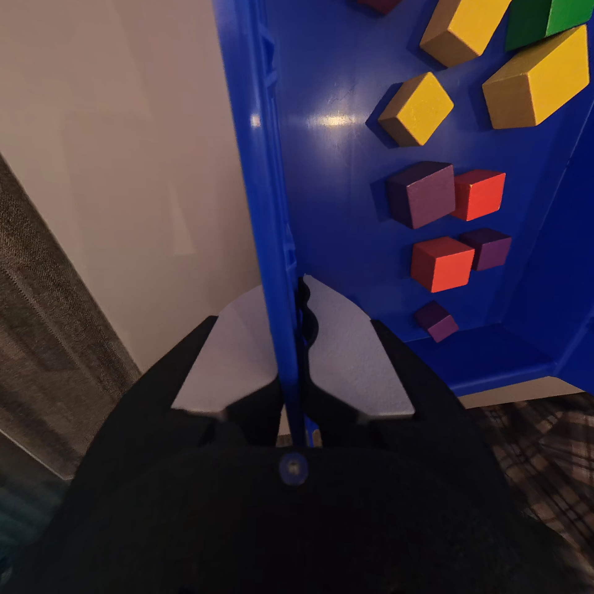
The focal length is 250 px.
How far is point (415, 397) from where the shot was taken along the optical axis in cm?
6.8

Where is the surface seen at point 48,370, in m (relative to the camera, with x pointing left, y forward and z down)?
(1.177, 1.179, 0.348)

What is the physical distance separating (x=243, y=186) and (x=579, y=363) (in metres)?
0.253

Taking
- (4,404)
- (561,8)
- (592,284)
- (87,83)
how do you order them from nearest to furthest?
(561,8), (87,83), (592,284), (4,404)

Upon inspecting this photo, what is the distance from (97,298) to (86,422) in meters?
1.749

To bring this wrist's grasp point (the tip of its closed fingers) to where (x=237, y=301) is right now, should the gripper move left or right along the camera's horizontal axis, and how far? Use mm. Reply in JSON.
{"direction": "left", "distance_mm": 24}

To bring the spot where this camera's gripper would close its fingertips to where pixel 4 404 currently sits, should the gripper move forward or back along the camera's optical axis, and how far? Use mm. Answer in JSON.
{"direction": "forward", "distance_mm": 1128}

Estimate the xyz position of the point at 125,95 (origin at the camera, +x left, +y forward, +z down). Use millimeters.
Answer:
(85, 124, -100)

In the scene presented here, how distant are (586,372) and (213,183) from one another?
0.273m

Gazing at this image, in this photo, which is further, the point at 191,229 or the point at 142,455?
the point at 191,229

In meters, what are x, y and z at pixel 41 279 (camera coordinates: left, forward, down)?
(0.969, 0.944, -0.065)

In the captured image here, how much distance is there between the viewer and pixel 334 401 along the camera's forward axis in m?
0.067

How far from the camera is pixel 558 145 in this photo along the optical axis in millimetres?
150

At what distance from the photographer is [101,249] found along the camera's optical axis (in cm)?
16.3

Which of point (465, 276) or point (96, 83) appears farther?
point (465, 276)

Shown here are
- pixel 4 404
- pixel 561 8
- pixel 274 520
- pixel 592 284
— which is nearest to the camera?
pixel 274 520

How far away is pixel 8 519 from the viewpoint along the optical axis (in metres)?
1.899

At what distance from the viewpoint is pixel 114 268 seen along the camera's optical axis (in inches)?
6.71

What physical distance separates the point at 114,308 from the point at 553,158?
31.1 centimetres

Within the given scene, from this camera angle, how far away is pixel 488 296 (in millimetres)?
204

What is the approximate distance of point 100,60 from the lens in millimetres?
117

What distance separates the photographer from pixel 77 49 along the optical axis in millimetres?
114

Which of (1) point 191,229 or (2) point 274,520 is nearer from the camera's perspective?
(2) point 274,520

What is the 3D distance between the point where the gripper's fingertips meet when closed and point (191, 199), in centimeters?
8.0

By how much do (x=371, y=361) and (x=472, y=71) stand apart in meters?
0.153

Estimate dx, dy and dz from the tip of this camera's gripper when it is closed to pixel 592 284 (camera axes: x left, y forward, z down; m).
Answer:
(-0.187, 0.013, 0.002)

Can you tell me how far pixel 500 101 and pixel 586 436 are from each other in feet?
1.481
